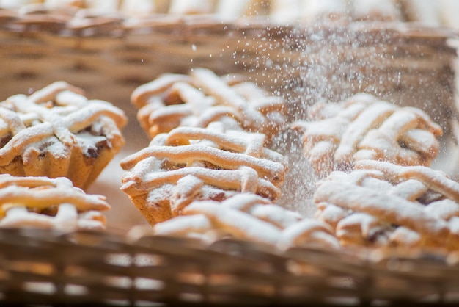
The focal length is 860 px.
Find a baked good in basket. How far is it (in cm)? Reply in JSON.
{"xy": [247, 224], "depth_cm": 34.1}
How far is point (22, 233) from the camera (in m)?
0.311
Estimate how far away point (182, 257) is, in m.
0.312
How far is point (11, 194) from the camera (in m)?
0.363
